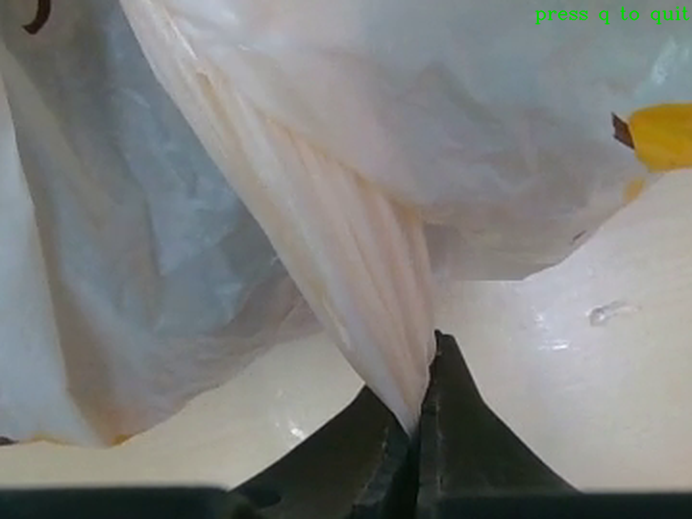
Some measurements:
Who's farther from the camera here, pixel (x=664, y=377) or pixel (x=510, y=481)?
Pixel (x=664, y=377) is further.
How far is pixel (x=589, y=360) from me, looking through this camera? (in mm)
That's 220 mm.
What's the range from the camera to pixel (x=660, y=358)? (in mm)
That's 220 mm.
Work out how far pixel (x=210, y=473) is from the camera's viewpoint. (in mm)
It's 237 mm away.
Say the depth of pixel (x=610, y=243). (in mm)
It's roughly 209 mm from the lens.
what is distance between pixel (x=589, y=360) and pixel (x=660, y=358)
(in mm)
About 22 mm apart.
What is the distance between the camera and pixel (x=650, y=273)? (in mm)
It's 212 mm away.
